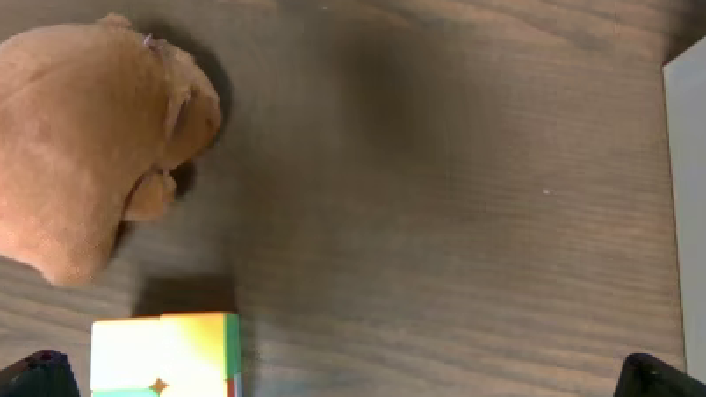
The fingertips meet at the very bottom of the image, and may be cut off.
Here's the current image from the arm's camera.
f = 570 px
Input: Determine how far the end effector tips are from the brown plush toy at pixel (53, 137). Answer in centimeters. A rough figure will do. Reply in plain English.
Output: Distance is 15 centimeters.
Input: How far must I translate sideways so my jaws align with the small coloured puzzle cube at pixel (165, 376)? Answer in centimeters. A rough figure will do. Reply in plain English.
Output: Just about 6 centimeters left.
Input: Robot self-check: advance 18 centimeters in gripper direction; still short of the small coloured puzzle cube at pixel (165, 376)?
Output: No.
